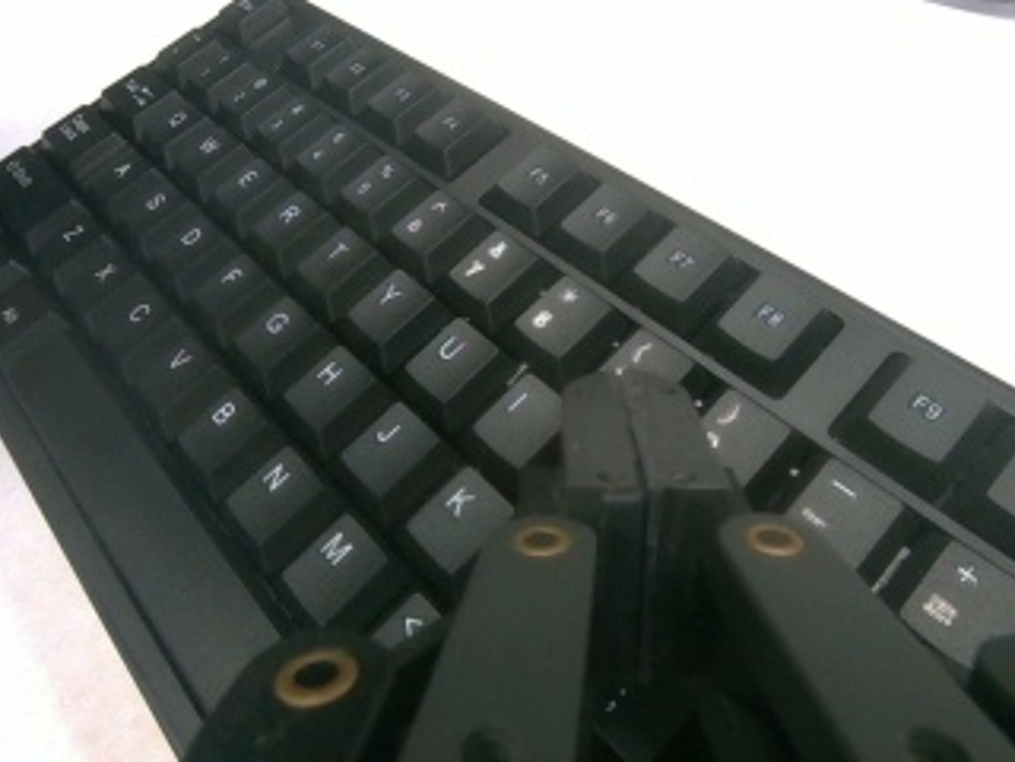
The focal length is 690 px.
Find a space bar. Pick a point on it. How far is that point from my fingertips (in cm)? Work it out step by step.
Where the fingertips would meet: pixel (611, 433), depth ≈ 11.2 cm
Space bar: pixel (204, 617), depth ≈ 10.9 cm
Ahead = object depth - fingertip depth = 10.9 - 11.2 = -0.3 cm
Right of the fingertips ≈ -6.5 cm
Down from the fingertips ≈ 2.9 cm
Distance = sqrt(ahead^2 + right^2 + down^2) = sqrt((-0.3)^2 + (-6.5)^2 + 2.9^2) = 7.1 cm
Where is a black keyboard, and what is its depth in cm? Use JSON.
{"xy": [280, 287], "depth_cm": 14.5}
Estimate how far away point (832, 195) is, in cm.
15.5
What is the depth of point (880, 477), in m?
0.10
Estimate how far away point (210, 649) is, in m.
0.11
